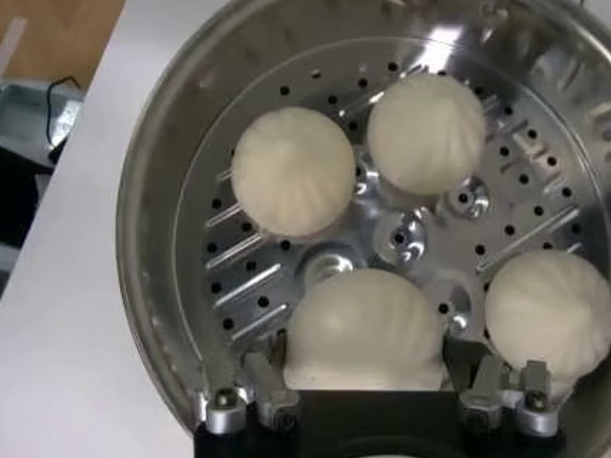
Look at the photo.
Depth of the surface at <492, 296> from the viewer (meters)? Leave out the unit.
0.266
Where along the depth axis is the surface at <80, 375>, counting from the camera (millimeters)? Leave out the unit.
427
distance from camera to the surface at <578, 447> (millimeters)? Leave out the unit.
213
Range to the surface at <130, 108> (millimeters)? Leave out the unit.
487
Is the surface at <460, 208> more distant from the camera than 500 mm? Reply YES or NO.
NO
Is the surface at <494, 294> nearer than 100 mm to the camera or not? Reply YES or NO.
NO
